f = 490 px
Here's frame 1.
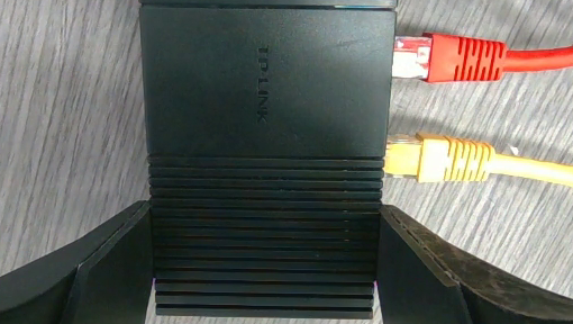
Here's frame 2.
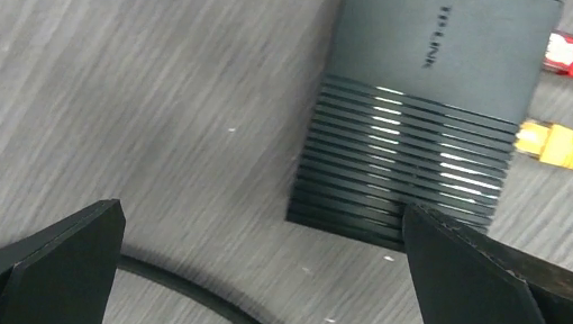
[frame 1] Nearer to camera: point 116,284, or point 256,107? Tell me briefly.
Closer: point 116,284
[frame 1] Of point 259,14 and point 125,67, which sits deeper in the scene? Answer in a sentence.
It's point 125,67.
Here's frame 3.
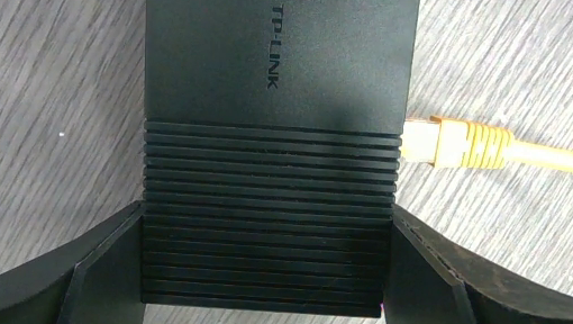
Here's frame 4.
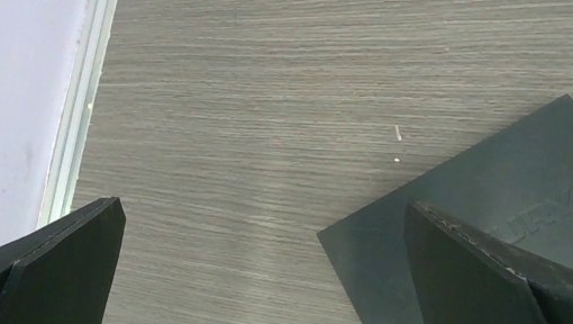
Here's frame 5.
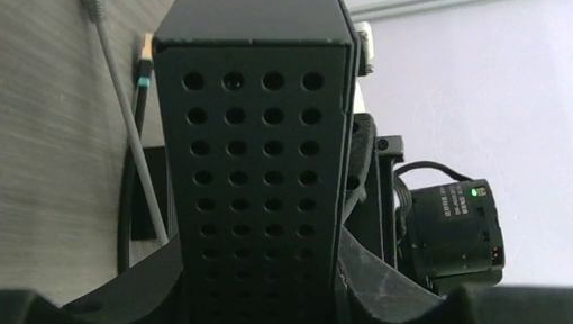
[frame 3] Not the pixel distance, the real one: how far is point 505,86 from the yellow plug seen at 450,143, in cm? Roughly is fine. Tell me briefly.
roughly 5 cm
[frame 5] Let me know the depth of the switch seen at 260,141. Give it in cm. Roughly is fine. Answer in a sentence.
The depth is 7 cm.
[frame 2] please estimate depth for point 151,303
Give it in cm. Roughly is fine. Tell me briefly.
Estimated at 20 cm.
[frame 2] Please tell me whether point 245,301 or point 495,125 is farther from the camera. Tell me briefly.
Point 245,301.
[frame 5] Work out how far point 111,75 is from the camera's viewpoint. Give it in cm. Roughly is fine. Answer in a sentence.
It's 32 cm away.
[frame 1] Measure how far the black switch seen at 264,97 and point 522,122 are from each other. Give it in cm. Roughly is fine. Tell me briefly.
~10 cm
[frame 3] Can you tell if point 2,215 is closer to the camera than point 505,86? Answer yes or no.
yes
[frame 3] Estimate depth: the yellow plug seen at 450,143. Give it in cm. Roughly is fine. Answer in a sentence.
That's 13 cm.
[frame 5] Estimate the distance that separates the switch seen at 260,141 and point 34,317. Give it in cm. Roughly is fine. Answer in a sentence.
They're about 4 cm apart.
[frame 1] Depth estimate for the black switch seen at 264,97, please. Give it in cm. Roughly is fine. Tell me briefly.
13 cm.
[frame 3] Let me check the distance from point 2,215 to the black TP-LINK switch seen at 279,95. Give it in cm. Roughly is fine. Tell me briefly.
Looks like 9 cm.
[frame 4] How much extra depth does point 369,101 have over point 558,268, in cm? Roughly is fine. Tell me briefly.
Approximately 23 cm.
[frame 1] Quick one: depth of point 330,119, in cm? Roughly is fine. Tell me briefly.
13 cm, roughly.
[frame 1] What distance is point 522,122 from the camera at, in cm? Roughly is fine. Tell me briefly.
17 cm.
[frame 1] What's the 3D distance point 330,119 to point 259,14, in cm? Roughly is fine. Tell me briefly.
roughly 3 cm
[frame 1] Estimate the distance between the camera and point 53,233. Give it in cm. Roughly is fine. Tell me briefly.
Approximately 16 cm.
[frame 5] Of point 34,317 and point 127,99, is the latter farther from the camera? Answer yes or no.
yes
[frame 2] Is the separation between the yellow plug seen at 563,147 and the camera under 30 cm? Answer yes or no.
yes
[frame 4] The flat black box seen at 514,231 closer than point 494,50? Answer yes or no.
yes
